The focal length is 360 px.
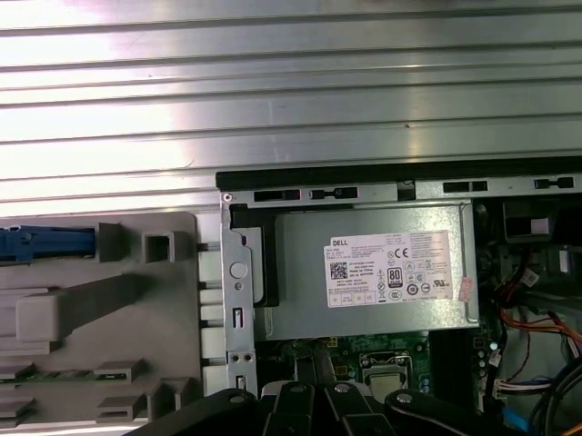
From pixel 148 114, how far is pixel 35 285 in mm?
209

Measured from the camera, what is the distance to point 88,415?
35.8cm

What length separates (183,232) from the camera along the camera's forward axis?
1.189ft

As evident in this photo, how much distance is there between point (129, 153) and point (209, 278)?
157mm

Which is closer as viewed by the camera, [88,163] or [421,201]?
[421,201]

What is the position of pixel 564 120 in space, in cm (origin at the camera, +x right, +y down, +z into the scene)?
(29.6, -11.1, 38.6)

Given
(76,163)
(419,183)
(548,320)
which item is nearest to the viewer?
(419,183)

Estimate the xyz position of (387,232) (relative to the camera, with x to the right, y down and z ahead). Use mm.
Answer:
(59, 6, 219)

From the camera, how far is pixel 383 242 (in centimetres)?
21.9

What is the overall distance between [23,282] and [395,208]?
370 millimetres

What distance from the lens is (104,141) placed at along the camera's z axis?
37.6 centimetres

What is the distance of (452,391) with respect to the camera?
35.2 centimetres

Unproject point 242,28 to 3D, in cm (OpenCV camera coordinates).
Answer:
(-5.3, -20.8, 38.3)

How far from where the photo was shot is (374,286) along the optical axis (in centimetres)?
21.8

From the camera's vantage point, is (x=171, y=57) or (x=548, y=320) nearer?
(x=548, y=320)

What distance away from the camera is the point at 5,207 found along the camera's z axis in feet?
1.221

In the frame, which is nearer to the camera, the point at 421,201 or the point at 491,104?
the point at 421,201

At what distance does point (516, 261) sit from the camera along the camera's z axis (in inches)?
14.02

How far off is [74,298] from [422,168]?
248mm

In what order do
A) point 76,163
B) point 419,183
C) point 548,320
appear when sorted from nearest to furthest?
point 419,183 < point 548,320 < point 76,163

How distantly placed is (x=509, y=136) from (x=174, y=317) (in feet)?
1.321

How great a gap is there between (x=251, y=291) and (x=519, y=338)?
0.994 feet

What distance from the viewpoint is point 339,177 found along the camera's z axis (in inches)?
8.21
